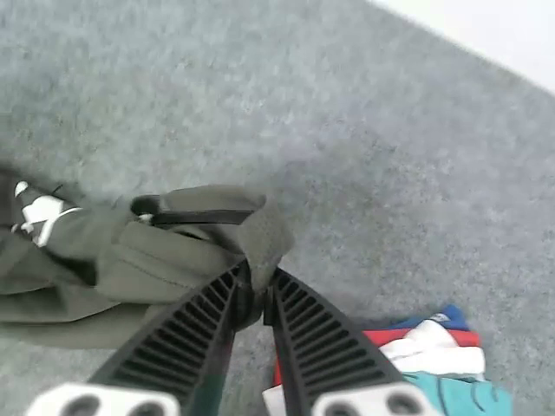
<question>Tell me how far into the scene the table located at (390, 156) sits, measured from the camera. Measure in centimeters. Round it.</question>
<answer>Approx. 38 centimeters</answer>
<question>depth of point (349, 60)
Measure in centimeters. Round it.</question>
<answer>Approx. 39 centimeters</answer>
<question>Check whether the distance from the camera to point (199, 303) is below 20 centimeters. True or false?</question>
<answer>True</answer>
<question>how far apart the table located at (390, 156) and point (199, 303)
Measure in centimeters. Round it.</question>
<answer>Approx. 31 centimeters</answer>
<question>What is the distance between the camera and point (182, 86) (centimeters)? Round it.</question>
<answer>Approx. 33 centimeters</answer>
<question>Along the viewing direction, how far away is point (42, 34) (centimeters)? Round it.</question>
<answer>Approx. 31 centimeters</answer>
